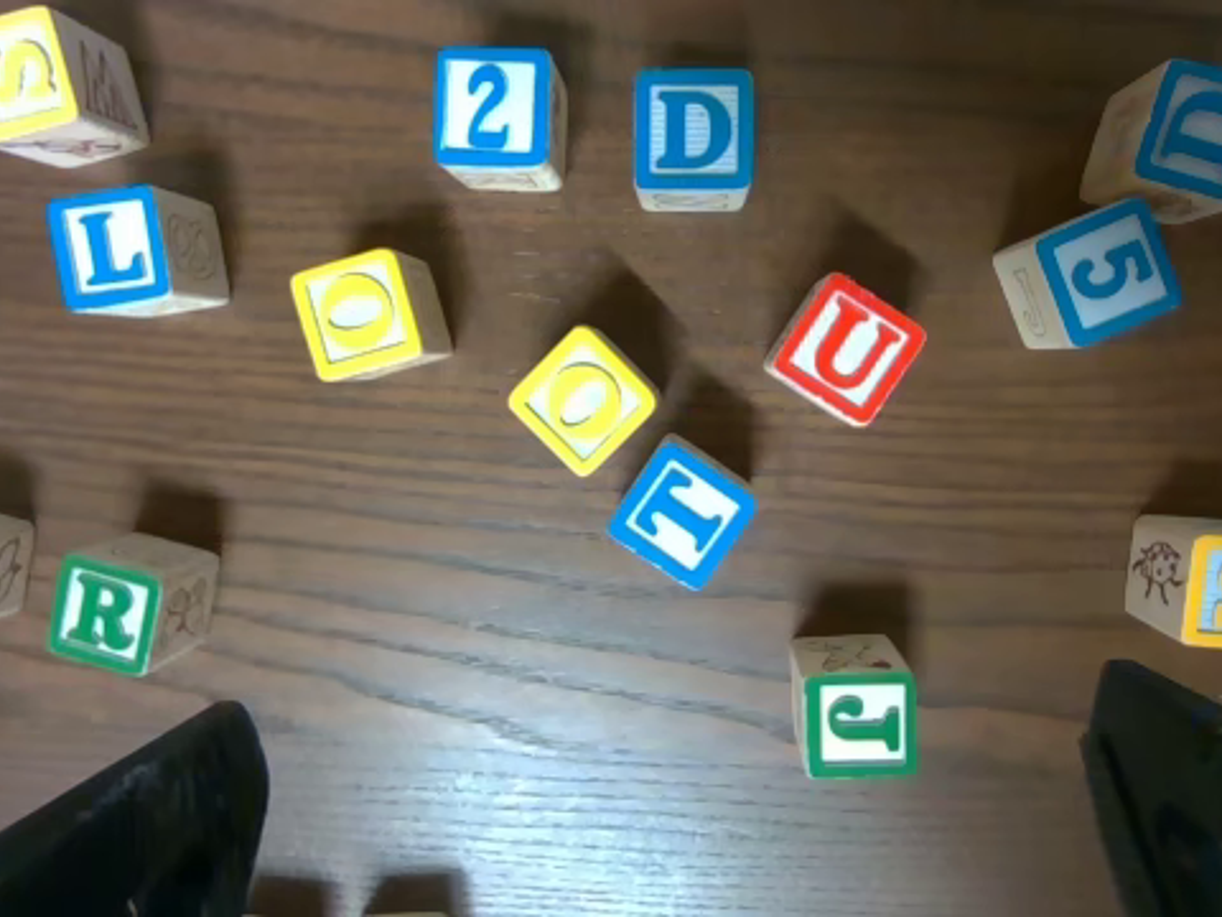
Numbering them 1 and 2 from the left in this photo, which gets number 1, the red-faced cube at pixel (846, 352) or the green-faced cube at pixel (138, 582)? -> the green-faced cube
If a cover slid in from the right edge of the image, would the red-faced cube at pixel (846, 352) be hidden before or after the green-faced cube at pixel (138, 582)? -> before
